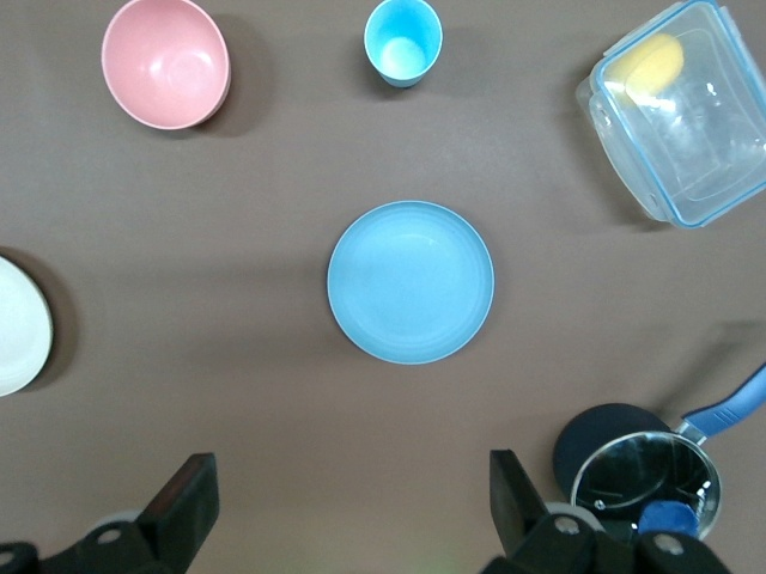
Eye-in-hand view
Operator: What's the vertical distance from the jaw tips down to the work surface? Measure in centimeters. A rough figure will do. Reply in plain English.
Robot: The drop is 42 cm.
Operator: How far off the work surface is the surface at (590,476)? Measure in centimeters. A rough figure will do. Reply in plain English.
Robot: Its height is 7 cm.
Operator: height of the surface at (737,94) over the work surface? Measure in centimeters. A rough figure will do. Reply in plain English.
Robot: Its height is 6 cm.
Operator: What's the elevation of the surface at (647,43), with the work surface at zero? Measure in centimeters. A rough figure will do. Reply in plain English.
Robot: It's 7 cm up.
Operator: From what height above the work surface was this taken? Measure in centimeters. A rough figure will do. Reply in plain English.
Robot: It's 57 cm up.
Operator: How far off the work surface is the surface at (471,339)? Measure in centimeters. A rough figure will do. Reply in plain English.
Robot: Its height is 0 cm.
